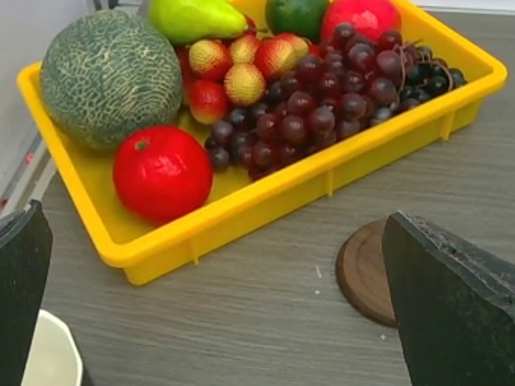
### Tell me the distance from the viewpoint to the round brown coaster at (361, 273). Tell me briefly.
Looks like 429 mm.

### Looking at the image, how far left or right of the fingertips is the round brown coaster? Tell me briefly.
Something like 97 mm to the right.

